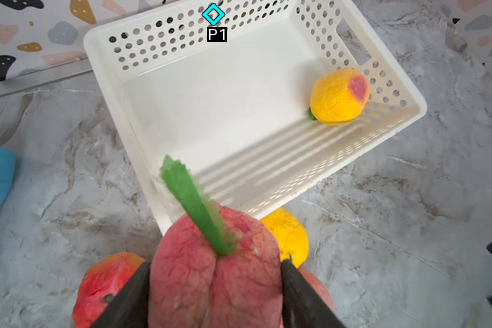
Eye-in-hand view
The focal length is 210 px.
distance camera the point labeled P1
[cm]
27.7
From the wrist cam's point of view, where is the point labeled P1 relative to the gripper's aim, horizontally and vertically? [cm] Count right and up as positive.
[-0.6, +12.0]
